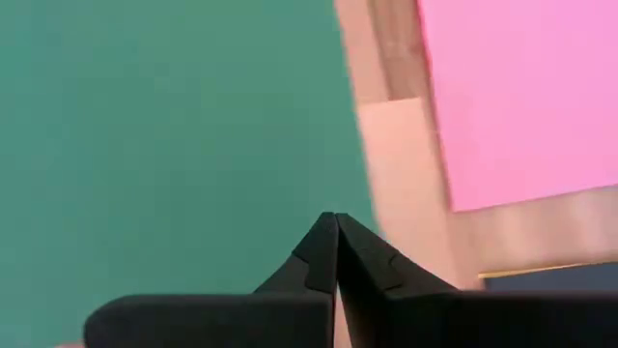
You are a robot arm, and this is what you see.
- Which is nearer in depth, the spot at (557, 64) or the spot at (148, 35)?
- The spot at (148, 35).
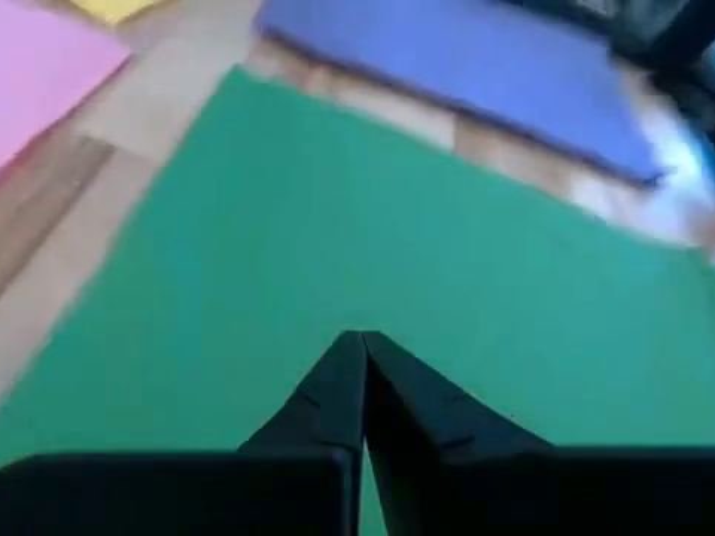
- Which is nearer in depth, the spot at (304, 317) or the spot at (663, 414)?
- The spot at (304, 317).
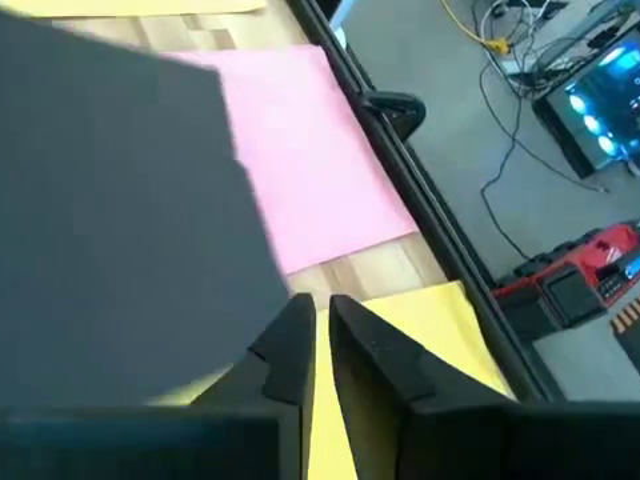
- Which is nearer in depth, the spot at (458, 51) or the spot at (206, 62)?
- The spot at (206, 62).
